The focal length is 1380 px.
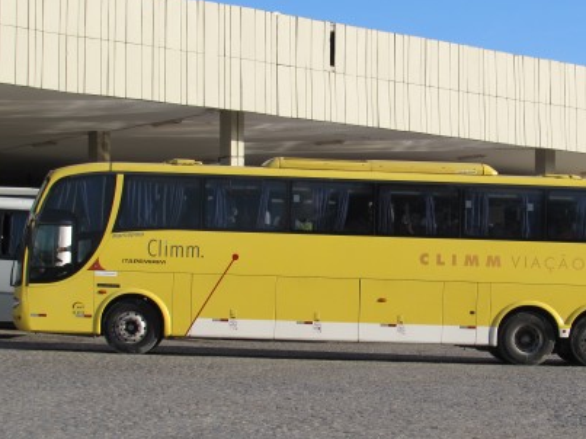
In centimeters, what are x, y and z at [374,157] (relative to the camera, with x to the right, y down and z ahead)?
(254, -193, 4291)

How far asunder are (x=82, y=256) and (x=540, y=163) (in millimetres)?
20836

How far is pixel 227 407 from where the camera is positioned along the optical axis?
1385 centimetres

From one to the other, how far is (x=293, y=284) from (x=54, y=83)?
945 cm

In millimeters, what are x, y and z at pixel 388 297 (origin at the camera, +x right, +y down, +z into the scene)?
(1520, 1233, 21751)

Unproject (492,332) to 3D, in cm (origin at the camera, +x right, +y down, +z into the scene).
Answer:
(319, 180, 2191)

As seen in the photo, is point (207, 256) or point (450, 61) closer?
point (207, 256)

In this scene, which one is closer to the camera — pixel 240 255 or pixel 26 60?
pixel 240 255

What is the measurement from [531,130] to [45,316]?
19755 mm

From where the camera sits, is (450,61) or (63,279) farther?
(450,61)

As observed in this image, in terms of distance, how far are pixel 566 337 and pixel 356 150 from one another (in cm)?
1936

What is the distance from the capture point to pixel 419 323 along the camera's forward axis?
21779mm

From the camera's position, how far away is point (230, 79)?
3168 centimetres

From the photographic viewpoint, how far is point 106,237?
71.5 feet

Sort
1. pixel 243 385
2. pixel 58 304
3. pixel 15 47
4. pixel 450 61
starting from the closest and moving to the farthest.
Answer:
pixel 243 385 → pixel 58 304 → pixel 15 47 → pixel 450 61

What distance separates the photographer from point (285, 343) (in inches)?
1177

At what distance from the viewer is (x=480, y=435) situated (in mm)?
11894

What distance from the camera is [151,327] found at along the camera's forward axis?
21.9 metres

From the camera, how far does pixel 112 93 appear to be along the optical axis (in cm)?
2975

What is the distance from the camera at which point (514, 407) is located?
14.5 metres

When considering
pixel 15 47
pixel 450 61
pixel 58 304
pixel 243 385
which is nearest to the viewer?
pixel 243 385

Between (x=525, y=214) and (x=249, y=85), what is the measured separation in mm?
11479

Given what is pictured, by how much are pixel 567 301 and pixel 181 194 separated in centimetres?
641
